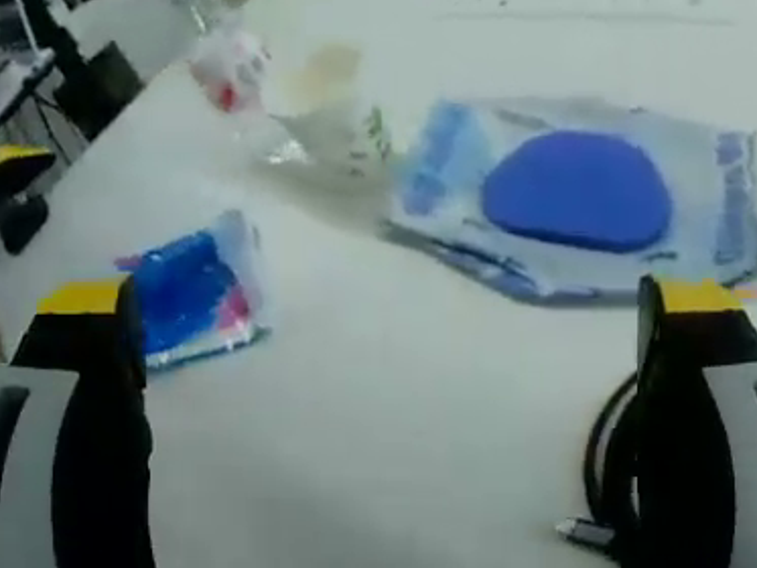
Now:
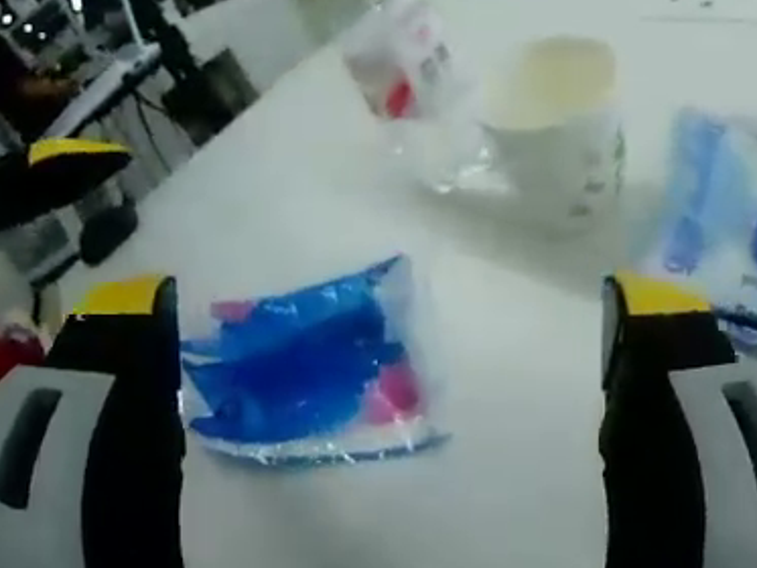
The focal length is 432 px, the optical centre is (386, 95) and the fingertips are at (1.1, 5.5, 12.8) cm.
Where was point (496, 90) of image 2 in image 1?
[277, 88]
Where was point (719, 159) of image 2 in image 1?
[463, 132]
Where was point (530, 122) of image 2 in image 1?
[300, 110]
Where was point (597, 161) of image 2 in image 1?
[354, 136]
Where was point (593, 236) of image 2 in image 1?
[369, 190]
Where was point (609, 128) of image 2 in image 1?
[360, 112]
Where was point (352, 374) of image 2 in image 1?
[207, 293]
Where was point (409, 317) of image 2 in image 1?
[246, 254]
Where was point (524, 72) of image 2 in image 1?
[303, 73]
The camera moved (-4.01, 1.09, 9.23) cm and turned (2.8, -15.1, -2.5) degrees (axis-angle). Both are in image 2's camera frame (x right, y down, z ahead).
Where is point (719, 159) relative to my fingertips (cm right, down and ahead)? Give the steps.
In image 1: (463, 132)
Lens distortion: too large to triangulate
Depth ≈ 15.9 cm
Right of the camera ≈ 15.8 cm
Down from the camera ≈ 3.0 cm
Offset = (right, down, depth) − fingertips = (15.8, 3.0, 15.9) − (1.1, 5.5, 12.8) = (14.7, -2.5, 3.1) cm
Is that point where the fingertips would close? no
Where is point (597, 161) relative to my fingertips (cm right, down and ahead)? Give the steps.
In image 1: (354, 136)
Lens distortion: too large to triangulate
Depth ≈ 16.4 cm
Right of the camera ≈ 8.8 cm
Down from the camera ≈ 2.8 cm
Offset = (right, down, depth) − fingertips = (8.8, 2.8, 16.4) − (1.1, 5.5, 12.8) = (7.7, -2.7, 3.6) cm
Is that point where the fingertips would close? no
